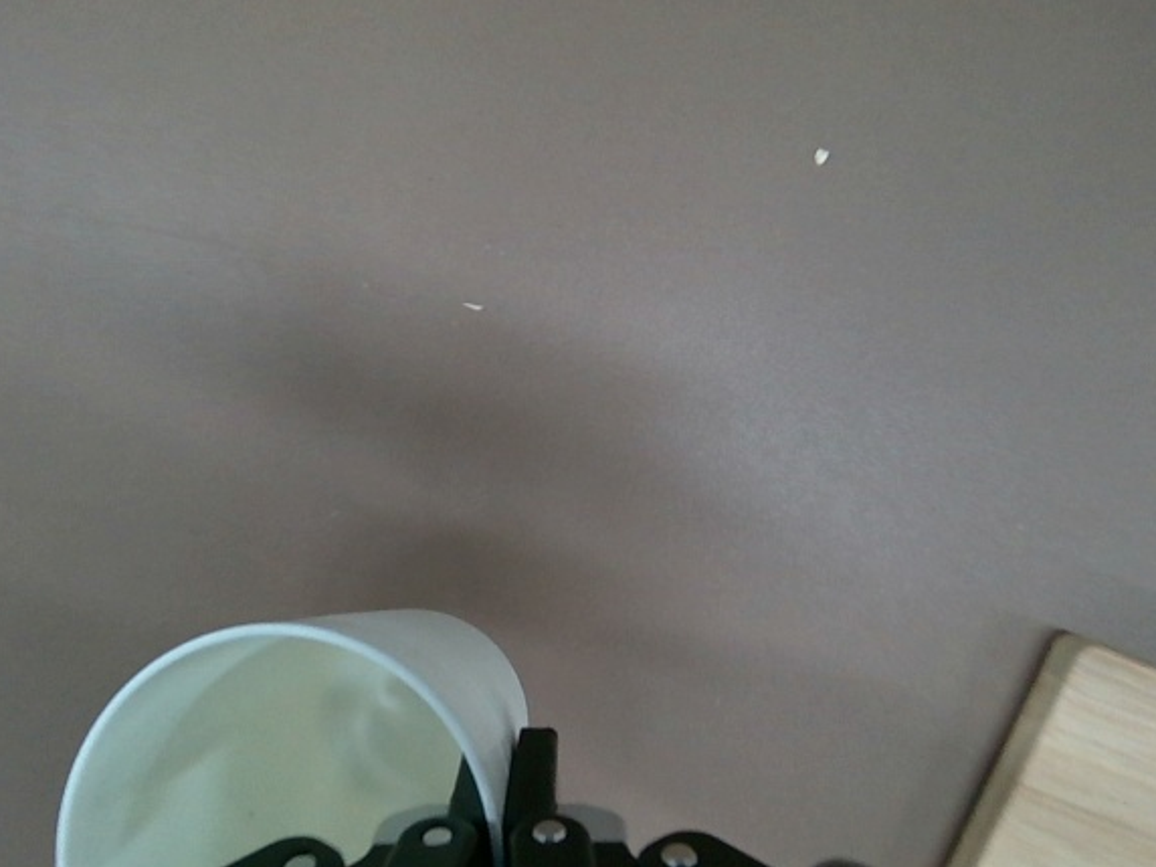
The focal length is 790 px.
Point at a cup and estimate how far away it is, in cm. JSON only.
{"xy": [267, 732], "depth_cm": 18.6}
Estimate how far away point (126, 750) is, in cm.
14.5
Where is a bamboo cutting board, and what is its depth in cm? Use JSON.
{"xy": [1076, 865], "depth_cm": 25.5}
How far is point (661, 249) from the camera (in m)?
0.263
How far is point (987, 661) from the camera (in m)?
0.266
